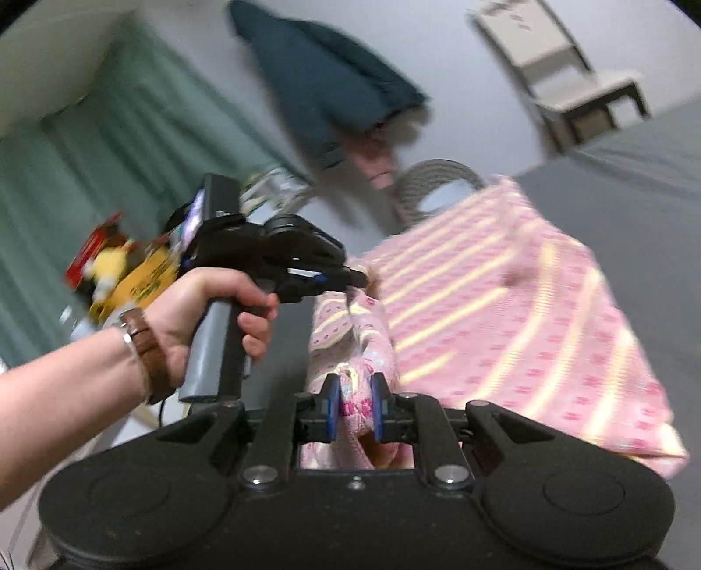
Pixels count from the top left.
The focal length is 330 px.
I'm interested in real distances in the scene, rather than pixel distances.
Prompt: Based on this photo, what's the distance between pixel (373, 91) and pixel (377, 204)? Tell me briefly.
Response: My estimate is 64.9 centimetres.

Prompt: Pixel (152, 322) and pixel (157, 116): distance? Tell me briefly.
Response: It comes to 147.6 centimetres.

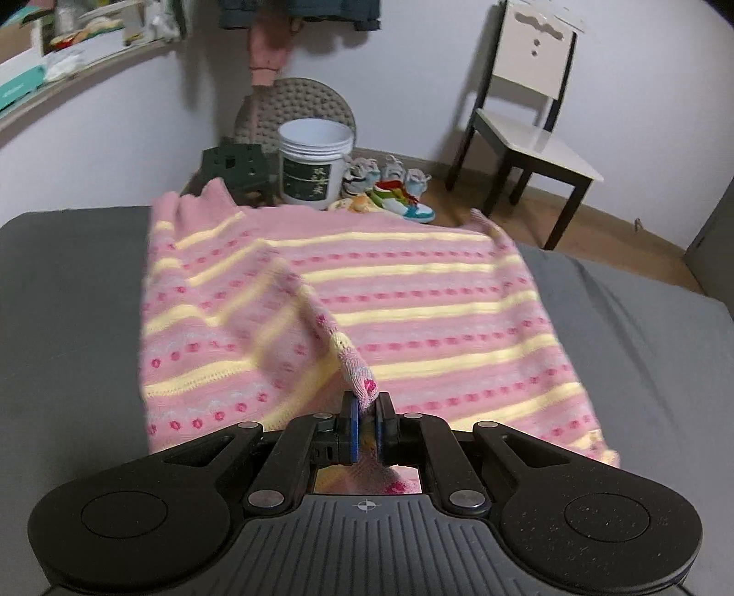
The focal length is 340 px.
Prompt: Based on this photo, what's the distance between pixel (630, 366) and pixel (199, 486)? Tell me briefly.
Response: My estimate is 39.4 centimetres.

Prompt: Pixel (224, 488) and pixel (554, 429): distance? Tell me briefly.
Response: It comes to 24.4 centimetres.

